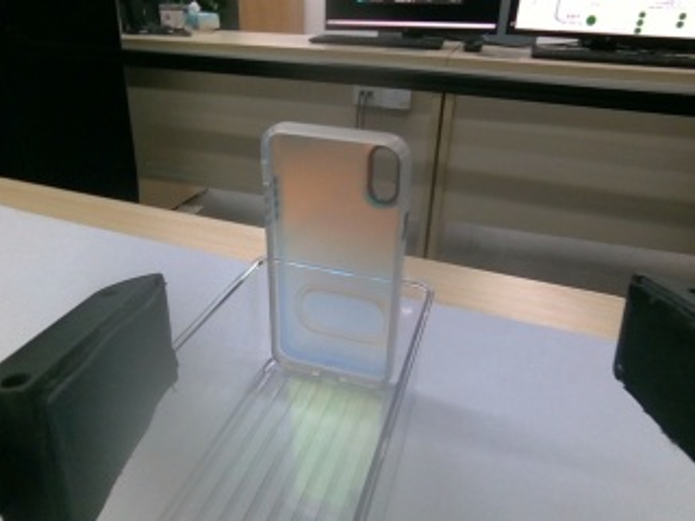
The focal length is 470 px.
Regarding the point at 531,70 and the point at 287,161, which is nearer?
the point at 287,161

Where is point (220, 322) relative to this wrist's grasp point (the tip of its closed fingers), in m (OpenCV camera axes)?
(-0.072, 0.024, 0.121)

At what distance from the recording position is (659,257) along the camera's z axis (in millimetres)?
1797

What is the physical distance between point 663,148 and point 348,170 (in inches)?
52.58

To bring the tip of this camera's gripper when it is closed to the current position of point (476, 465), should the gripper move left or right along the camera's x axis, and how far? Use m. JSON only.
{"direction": "right", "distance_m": 0.054}

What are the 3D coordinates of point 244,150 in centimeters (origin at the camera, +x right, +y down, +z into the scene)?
(-34.3, -36.5, 157.4)

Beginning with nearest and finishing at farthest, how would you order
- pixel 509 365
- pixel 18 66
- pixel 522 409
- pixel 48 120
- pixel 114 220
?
1. pixel 522 409
2. pixel 509 365
3. pixel 114 220
4. pixel 18 66
5. pixel 48 120

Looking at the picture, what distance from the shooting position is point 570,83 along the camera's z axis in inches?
35.93

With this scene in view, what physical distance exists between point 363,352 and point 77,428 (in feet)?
0.718

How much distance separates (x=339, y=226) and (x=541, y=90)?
0.839 meters

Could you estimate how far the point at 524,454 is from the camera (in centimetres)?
23.9

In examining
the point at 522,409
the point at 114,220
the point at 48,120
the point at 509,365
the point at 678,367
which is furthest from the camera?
the point at 48,120

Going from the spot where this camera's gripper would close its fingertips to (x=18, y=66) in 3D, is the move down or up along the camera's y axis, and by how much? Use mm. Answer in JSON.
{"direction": "up", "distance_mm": 433}

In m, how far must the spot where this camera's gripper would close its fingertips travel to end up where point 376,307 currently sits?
0.148

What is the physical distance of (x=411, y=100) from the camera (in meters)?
1.358

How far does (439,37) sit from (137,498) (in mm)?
1650

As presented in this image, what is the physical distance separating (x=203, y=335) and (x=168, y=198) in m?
1.989

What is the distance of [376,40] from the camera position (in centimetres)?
150.7

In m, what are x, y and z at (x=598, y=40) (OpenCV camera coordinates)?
(0.750, -0.659, 1.394)

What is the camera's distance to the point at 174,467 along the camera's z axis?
0.749ft

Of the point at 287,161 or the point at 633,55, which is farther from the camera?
the point at 633,55

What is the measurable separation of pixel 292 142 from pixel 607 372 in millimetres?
238

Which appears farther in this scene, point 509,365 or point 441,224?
point 441,224

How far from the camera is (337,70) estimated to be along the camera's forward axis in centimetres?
103.7

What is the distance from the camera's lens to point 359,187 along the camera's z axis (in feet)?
0.747

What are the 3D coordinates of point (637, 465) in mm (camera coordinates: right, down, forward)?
(146, 103, 235)

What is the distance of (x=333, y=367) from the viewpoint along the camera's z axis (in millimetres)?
285
